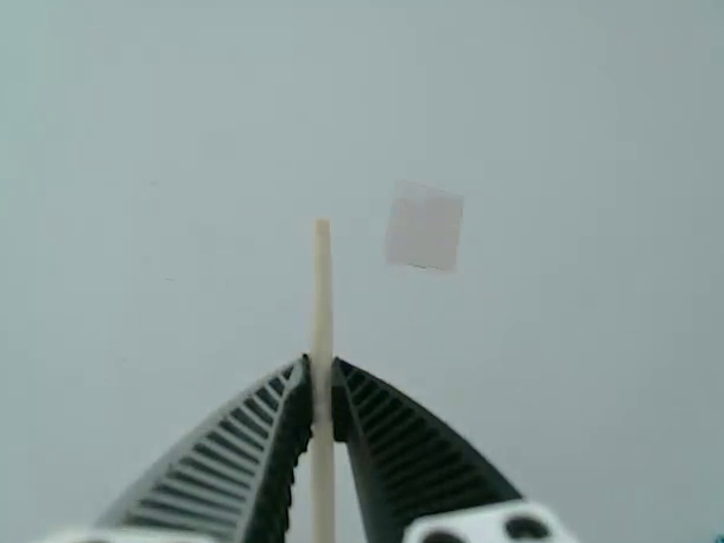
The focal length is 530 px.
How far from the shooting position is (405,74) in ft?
1.215

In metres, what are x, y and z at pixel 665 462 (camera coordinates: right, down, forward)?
(0.245, 0.155, 0.428)

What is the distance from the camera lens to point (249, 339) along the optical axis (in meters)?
0.347

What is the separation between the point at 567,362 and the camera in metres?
0.409

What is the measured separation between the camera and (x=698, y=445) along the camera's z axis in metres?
0.433

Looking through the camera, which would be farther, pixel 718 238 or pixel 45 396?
pixel 718 238

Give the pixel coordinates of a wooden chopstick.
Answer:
(323, 274)

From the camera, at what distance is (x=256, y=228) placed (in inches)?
13.66

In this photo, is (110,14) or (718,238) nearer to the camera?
(110,14)

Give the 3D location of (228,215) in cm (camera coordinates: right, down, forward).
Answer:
(-8.5, -3.6, 34.3)

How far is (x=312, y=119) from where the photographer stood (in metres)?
0.355

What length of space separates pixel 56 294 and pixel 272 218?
135 millimetres

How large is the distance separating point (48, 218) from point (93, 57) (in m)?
0.099

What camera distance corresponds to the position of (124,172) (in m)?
0.327

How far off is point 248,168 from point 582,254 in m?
0.252

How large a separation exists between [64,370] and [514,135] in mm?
336

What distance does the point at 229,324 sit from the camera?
34.4 centimetres
